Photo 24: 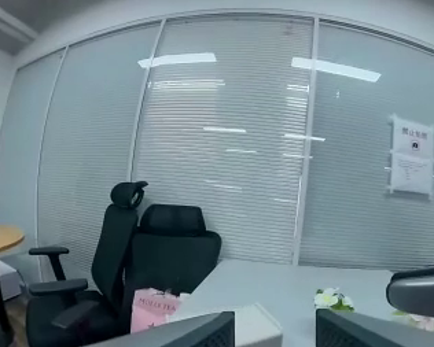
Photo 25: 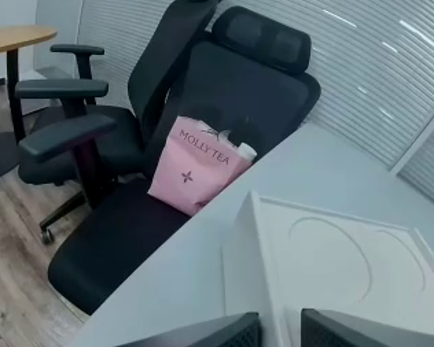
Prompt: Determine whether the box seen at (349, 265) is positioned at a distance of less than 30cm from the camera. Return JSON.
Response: {"result": true}

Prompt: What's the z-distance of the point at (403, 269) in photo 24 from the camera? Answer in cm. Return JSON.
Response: {"result_cm": 84.0}

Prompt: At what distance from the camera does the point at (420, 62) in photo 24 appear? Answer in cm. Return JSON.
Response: {"result_cm": 100.2}

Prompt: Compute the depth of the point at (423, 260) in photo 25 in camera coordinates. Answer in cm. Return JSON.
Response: {"result_cm": 14.9}

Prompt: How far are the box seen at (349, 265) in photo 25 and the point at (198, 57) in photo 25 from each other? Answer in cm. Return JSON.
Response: {"result_cm": 80.1}

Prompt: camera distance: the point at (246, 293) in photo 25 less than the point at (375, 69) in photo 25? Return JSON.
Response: {"result": true}

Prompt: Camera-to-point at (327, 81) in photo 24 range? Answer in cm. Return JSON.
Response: {"result_cm": 114.9}

